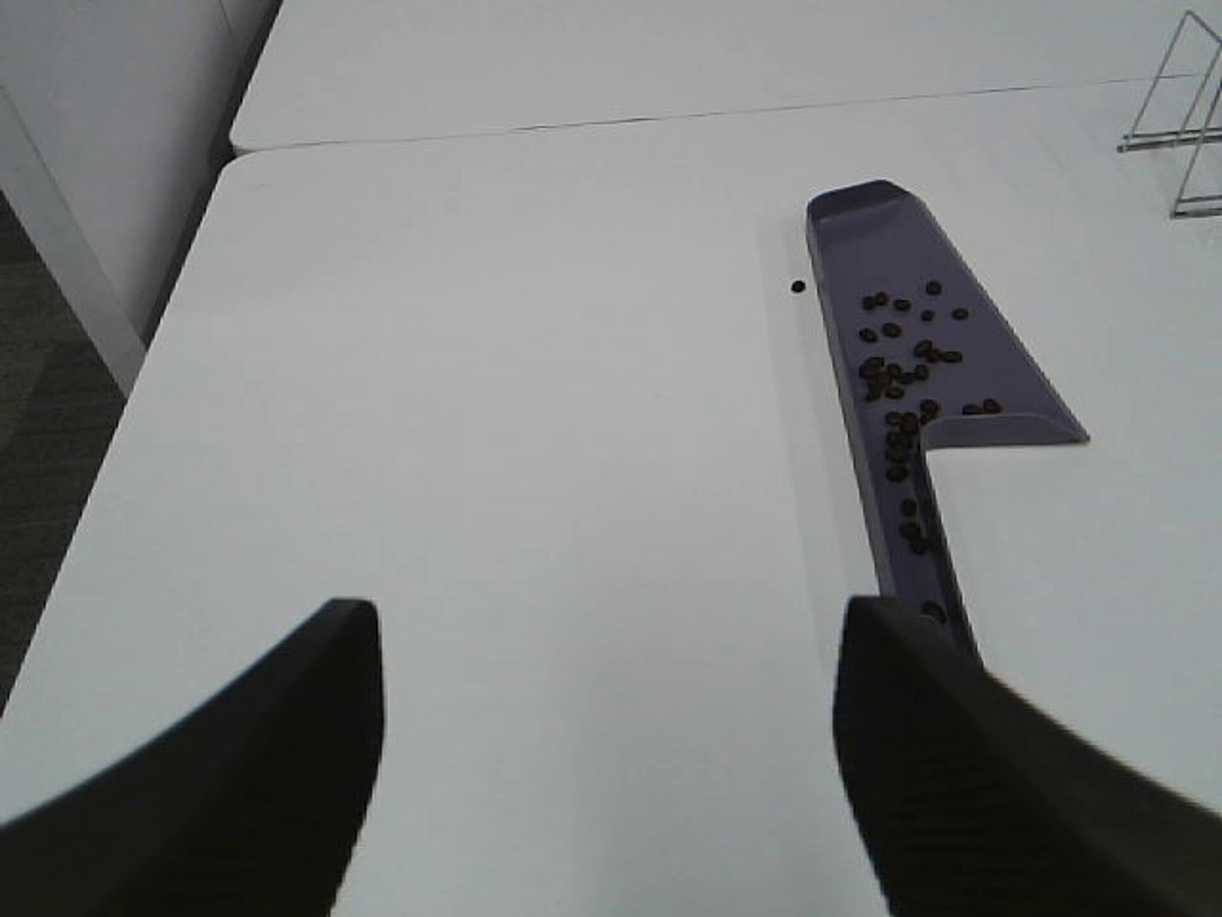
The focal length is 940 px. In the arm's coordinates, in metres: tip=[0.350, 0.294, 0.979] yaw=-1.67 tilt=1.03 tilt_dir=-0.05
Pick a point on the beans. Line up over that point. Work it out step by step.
Beans: at (905, 373)
Spot straight below the gripper: below the image
Offset right in the image ≈ 0.147 m
Offset up in the image ≈ 0.281 m
Image right, in the arm's axes = (cos(yaw), sin(yaw)) = (cos(-1.67), sin(-1.67)) = (-0.099, -0.995)
Image up, in the arm's axes = (-sin(yaw), cos(yaw)) = (0.995, -0.099)
Move = offset right × image right + offset up × image up = 0.147 × (-0.099, -0.995) + 0.281 × (0.995, -0.099) = (0.265, -0.174) m
Goal = tip + move = (0.350, 0.294) + (0.265, -0.174) = (0.615, 0.120) m
Length of the move = √(0.265² + (-0.174)²) = 0.317 m
Already lined up (within 0.02 m)? 0.317 ≥ 0.02, so no
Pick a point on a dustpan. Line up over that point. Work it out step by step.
Dustpan: at (1012, 392)
Spot straight below the gripper: below the image
Offset right in the image ≈ 0.199 m
Offset up in the image ≈ 0.267 m
Image right, in the arm's axes = (cos(yaw), sin(yaw)) = (cos(-1.67), sin(-1.67)) = (-0.099, -0.995)
Image up, in the arm's axes = (-sin(yaw), cos(yaw)) = (0.995, -0.099)
Move = offset right × image right + offset up × image up = 0.199 × (-0.099, -0.995) + 0.267 × (0.995, -0.099) = (0.246, -0.224) m
Goal = tip + move = (0.350, 0.294) + (0.246, -0.224) = (0.596, 0.070) m
Length of the move = √(0.246² + (-0.224)²) = 0.333 m
Already lined up (within 0.02 m)? 0.333 ≥ 0.02, so no
